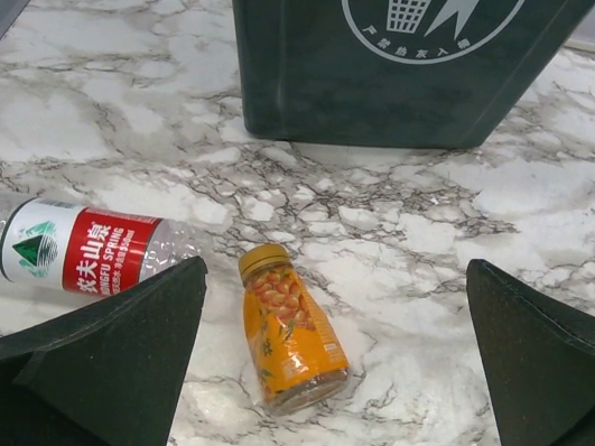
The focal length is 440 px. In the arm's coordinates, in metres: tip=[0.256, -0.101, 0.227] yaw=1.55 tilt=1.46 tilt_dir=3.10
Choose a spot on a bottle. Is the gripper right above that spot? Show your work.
Bottle: pixel (296, 349)
Going straight down, the gripper lands at: (295, 375)
Error right in the image ≈ 0.000 m
Error up in the image ≈ 0.017 m
Image right, in the arm's axes = (cos(yaw), sin(yaw)) = (cos(1.55), sin(1.55)) = (0.021, 1.000)
Image up, in the arm's axes = (-sin(yaw), cos(yaw)) = (-1.000, 0.021)
Move = error right × image right + error up × image up = 0.000 × (0.021, 1.000) + 0.017 × (-1.000, 0.021) = (-0.017, 0.000) m
Target = tip + move = (0.256, -0.101) + (-0.017, 0.000) = (0.239, -0.101) m
Distance to move = √((-0.017)² + 0.000²) = 0.017 m
Lined up (within 0.02 m)? 0.017 < 0.02, so yes
